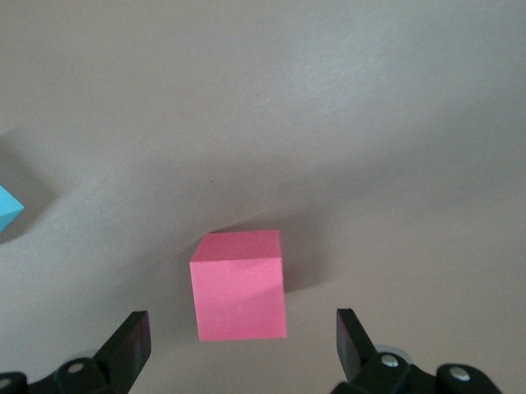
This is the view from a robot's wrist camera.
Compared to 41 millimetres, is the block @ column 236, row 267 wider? Yep.
